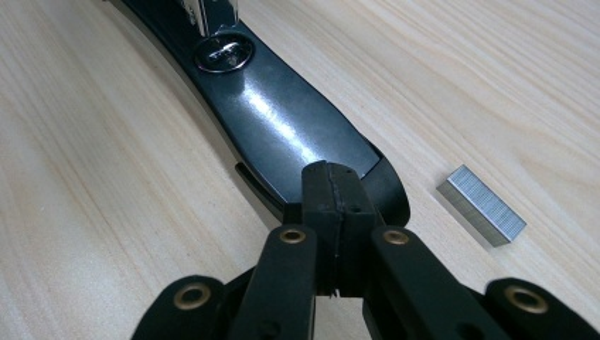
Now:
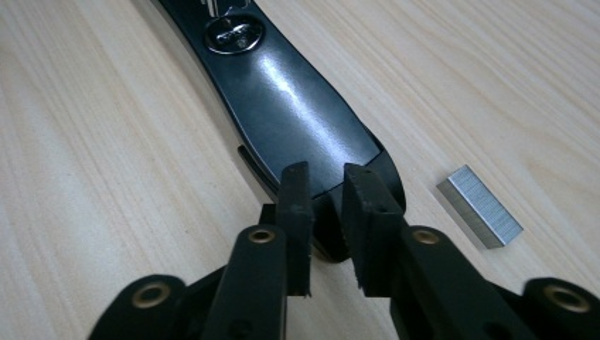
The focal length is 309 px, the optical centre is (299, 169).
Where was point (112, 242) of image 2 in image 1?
[110, 272]
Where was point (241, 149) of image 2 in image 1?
[239, 166]
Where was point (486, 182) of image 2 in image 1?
[483, 180]
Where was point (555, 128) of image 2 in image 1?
[542, 124]
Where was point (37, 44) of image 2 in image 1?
[21, 74]
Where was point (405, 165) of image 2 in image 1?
[403, 169]
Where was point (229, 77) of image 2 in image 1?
[222, 94]
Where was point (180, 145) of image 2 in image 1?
[175, 166]
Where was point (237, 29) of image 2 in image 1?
[226, 47]
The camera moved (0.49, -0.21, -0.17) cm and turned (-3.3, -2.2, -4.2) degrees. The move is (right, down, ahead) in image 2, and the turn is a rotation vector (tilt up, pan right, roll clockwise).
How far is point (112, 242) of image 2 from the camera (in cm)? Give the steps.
Match in image 1: (110, 272)
Lens distortion: small
Corrected for the turn = (110, 272) rotated by (3.3, 2.2, 4.2) degrees = (123, 237)
Shift in x = 123 - 112 = 11 px
Pixels from centre = 123 - 299 = -176 px
Depth = (focal length * move right - pixels from centre * move ahead) / shift = (309 * 0.49 - (-176) * (-0.17)) / 11 = (151.41 - 29.92) / 11 = 121.49 / 11 = 11.0 cm
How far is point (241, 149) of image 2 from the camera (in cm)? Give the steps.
Match in image 1: (239, 166)
Lens distortion: small
Corrected for the turn = (239, 166) rotated by (3.3, 2.2, 4.2) degrees = (252, 144)
Shift in x = 252 - 241 = 11 px
Pixels from centre = 252 - 299 = -47 px
Depth = (focal length * move right - pixels from centre * move ahead) / shift = (309 * 0.49 - (-47) * (-0.17)) / 11 = (151.41 - 7.99) / 11 = 143.42 / 11 = 13.0 cm
